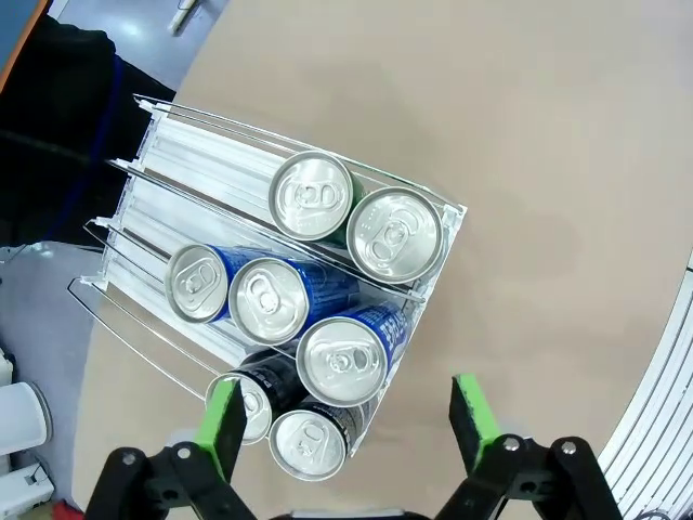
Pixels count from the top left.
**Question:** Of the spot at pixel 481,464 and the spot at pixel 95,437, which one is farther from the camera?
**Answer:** the spot at pixel 95,437

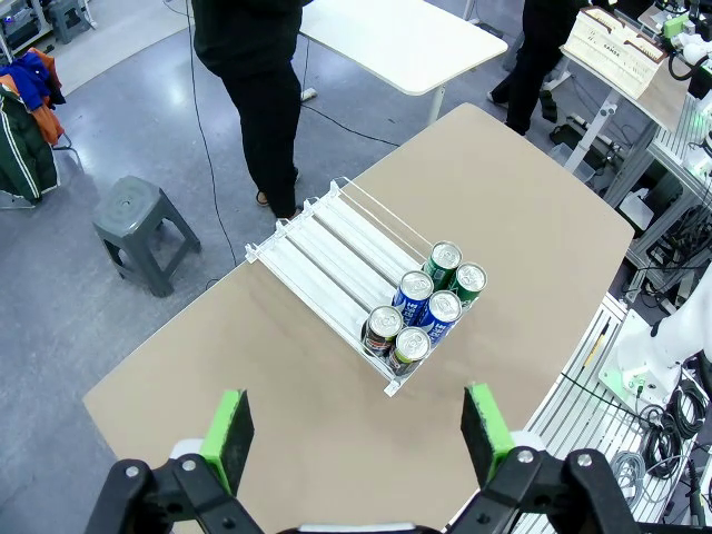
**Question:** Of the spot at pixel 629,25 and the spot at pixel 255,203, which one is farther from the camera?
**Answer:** the spot at pixel 255,203

